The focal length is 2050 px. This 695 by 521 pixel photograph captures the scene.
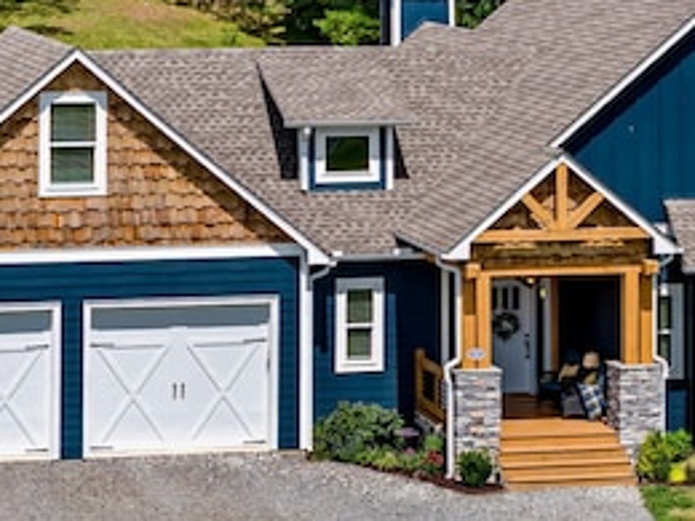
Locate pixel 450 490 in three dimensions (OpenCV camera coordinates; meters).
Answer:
(1.33, 2.97, 26.53)

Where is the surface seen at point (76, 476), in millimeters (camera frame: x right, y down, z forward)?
(-3553, 2843, 27318)

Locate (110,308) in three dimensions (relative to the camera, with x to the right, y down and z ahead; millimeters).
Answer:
(-3239, 659, 28496)

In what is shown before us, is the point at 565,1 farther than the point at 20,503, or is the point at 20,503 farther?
the point at 565,1

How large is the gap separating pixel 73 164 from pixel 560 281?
7.41m

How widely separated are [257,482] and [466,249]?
4.09 metres

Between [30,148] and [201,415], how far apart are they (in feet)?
14.4

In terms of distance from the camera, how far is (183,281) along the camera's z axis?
2852 cm

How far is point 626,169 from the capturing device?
29.1 m

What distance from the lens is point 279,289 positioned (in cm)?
2873

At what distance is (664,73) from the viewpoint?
28970mm

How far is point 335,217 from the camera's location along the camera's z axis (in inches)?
1179

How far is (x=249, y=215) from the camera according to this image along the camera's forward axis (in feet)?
93.7

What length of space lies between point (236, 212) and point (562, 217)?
4574 mm

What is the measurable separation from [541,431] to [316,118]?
5.77 meters

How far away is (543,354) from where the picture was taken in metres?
30.5

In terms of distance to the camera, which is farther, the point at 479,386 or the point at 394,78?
the point at 394,78

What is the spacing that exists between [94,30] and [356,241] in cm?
3270

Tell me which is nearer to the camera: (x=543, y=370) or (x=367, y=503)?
(x=367, y=503)

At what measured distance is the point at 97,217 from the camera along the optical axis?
2823cm

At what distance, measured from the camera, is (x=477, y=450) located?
1060 inches
